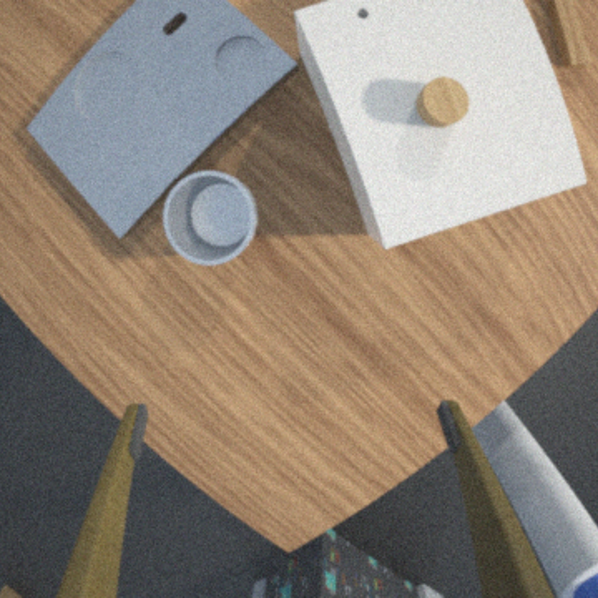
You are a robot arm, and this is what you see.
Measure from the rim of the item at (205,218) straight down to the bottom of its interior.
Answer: 3.5 centimeters
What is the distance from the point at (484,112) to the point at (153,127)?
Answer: 20.2 centimeters
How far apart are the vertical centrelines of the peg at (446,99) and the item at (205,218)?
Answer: 13.9 centimeters
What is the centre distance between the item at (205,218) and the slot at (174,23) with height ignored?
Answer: 13.8 centimeters
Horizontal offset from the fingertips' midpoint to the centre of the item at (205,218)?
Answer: 7.7 centimeters
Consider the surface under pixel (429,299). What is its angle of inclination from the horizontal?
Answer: 0°
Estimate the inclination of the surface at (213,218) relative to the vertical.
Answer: 90°
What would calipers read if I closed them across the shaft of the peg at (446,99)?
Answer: 2.3 centimeters
